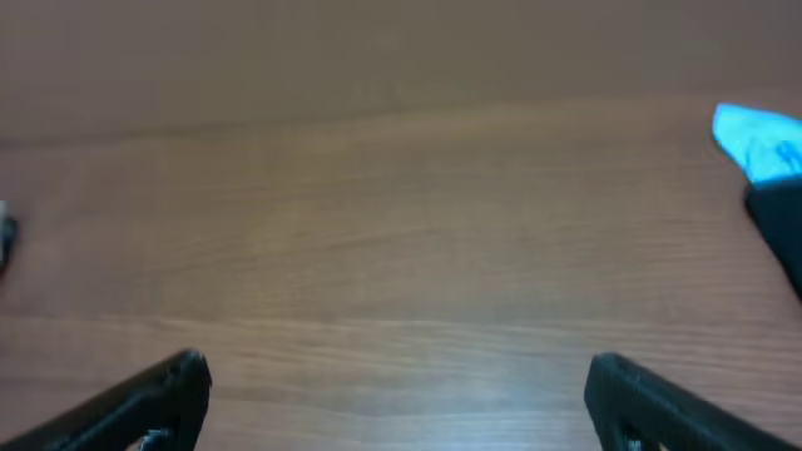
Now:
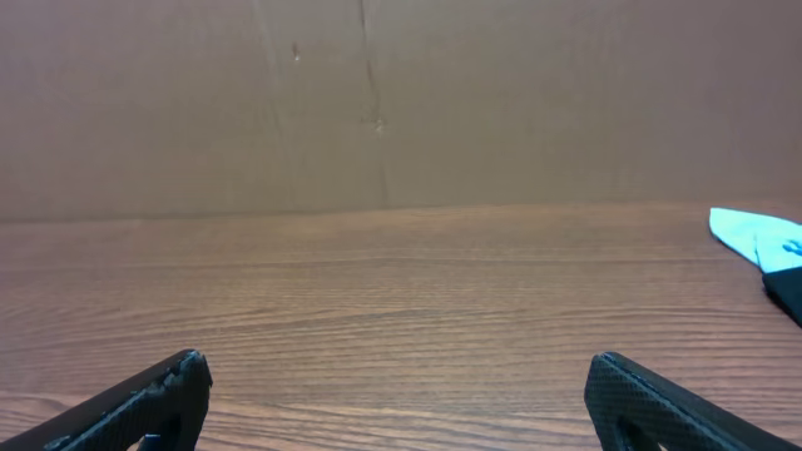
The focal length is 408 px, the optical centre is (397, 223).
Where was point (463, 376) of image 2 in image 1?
[477, 292]
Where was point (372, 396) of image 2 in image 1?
[405, 312]
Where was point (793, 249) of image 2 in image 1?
[783, 153]
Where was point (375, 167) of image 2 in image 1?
[384, 73]
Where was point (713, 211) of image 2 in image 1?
[720, 108]
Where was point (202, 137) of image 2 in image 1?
[203, 53]
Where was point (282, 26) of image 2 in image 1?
out of view
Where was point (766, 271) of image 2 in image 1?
[752, 179]
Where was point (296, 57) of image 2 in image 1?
out of view
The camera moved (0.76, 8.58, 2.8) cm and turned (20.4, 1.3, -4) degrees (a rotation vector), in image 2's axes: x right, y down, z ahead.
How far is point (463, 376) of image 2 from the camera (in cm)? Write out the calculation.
Match in image 1: (477, 292)
Lens distortion: small
With the camera's turn undone = (477, 292) rotated by (-20.4, -1.3, 4) degrees = (467, 464)
Disparity in y = 464 - 376 = 88 px
Pixels from centre = 464 - 223 = 241 px
Depth = (focal length * move down - pixels from centre * move ahead) / disparity = (408 * 8.58 - 241 * 2.8) / 88 = (3500.64 - 674.8) / 88 = 2825.84 / 88 = 32.1 cm
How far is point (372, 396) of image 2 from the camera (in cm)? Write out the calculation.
Match in image 1: (405, 312)
Lens distortion: small
With the camera's turn undone = (405, 312) rotated by (-20.4, -1.3, 4) degrees = (383, 485)
Disparity in y = 485 - 396 = 89 px
Pixels from centre = 485 - 223 = 262 px
Depth = (focal length * move down - pixels from centre * move ahead) / disparity = (408 * 8.58 - 262 * 2.8) / 89 = (3500.64 - 733.6) / 89 = 2767.04 / 89 = 31.1 cm
